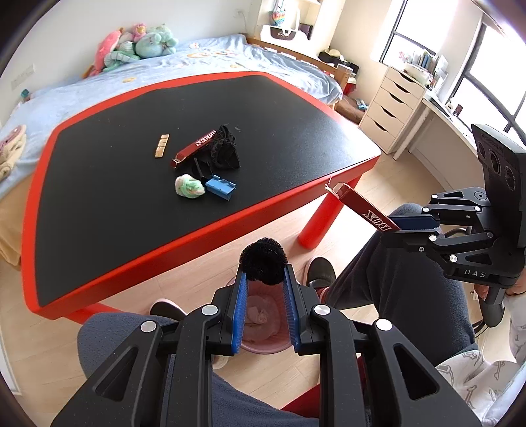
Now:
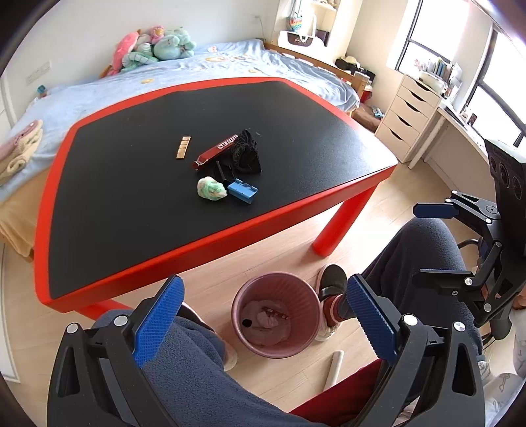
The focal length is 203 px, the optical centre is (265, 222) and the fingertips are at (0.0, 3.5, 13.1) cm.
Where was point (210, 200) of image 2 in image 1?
[188, 198]
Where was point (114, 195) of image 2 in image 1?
[96, 198]
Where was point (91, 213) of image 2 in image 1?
[75, 217]
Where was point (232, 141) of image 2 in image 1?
[210, 137]
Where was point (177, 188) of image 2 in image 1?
[156, 188]
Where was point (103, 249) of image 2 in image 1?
[88, 252]
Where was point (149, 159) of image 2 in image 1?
[128, 159]
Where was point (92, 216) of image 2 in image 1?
[76, 220]
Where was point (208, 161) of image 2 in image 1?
[186, 159]
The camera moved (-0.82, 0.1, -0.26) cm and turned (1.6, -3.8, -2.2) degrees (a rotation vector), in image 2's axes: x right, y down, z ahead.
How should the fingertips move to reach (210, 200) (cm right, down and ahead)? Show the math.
In image 1: (188, 198)
Lens distortion: small
Corrected for the turn = (188, 198) rotated by (-1.6, 3.8, 2.2) degrees = (204, 202)
Shift in x = 204 − 210 = -6 px, too small to triangulate
Depth by eye ≈ 23.9 cm
Right of the camera ≈ -6.7 cm
Down from the camera ≈ -2.6 cm
Offset = (right, down, depth) − fingertips = (-6.7, -2.6, 23.9) − (0.0, 3.5, 13.1) = (-6.7, -6.1, 10.8) cm
Between the fingers? no
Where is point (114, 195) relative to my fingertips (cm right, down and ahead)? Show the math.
In image 1: (96, 198)
Lens distortion: too large to triangulate
Depth by eye ≈ 22.0 cm
Right of the camera ≈ -20.6 cm
Down from the camera ≈ -3.6 cm
Offset = (right, down, depth) − fingertips = (-20.6, -3.6, 22.0) − (0.0, 3.5, 13.1) = (-20.6, -7.1, 8.9) cm
Between the fingers? no
